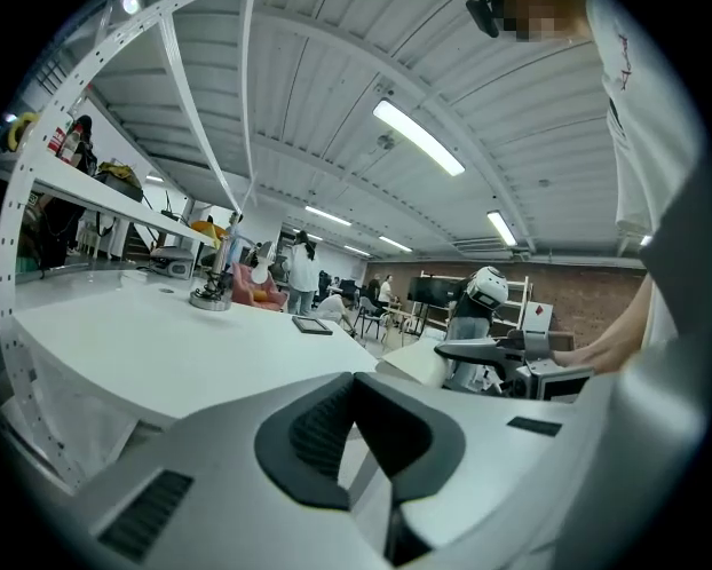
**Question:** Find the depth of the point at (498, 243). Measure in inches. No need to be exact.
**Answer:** The camera is 128 inches from the point at (498, 243).

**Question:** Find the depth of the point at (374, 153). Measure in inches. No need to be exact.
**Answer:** The camera is 82 inches from the point at (374, 153).

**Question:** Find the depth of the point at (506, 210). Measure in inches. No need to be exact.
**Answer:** The camera is 83 inches from the point at (506, 210).

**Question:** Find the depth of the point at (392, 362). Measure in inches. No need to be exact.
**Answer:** The camera is 6 inches from the point at (392, 362).

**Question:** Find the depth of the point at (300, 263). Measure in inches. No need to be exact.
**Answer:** The camera is 82 inches from the point at (300, 263).

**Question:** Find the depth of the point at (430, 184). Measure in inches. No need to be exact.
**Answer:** The camera is 95 inches from the point at (430, 184).

